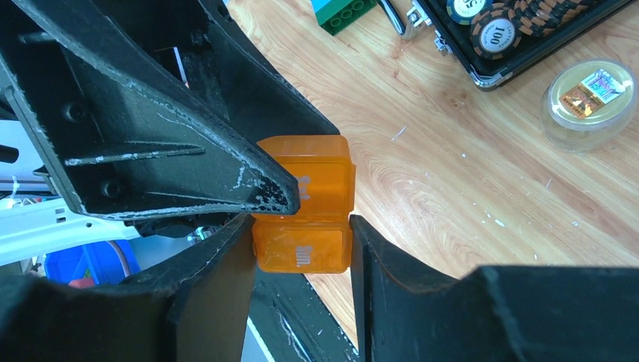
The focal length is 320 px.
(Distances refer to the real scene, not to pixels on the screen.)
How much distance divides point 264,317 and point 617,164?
0.42m

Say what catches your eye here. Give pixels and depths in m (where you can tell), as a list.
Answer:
- orange container (305, 181): 0.113 m
- green brick (343, 11)

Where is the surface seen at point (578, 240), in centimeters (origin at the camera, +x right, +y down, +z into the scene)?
(21.3, 5.0, 26.0)

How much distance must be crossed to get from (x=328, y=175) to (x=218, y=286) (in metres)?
0.05

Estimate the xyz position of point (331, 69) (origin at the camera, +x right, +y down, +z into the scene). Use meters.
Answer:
(0.019, -0.138, 0.409)

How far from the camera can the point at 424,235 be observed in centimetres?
33.2

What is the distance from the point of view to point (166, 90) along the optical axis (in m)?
0.10

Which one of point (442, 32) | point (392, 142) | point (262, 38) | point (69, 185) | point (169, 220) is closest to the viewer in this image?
point (69, 185)

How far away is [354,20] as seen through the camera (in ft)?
1.28

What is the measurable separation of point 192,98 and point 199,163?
0.071 ft

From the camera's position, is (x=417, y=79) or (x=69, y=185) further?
(x=417, y=79)

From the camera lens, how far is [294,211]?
0.11 meters

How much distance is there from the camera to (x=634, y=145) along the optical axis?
244mm

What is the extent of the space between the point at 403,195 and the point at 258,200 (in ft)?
0.86

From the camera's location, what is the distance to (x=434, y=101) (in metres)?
0.33

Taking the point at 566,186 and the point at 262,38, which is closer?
the point at 566,186

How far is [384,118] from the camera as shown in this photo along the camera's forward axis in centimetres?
36.3

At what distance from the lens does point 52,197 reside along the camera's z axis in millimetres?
390
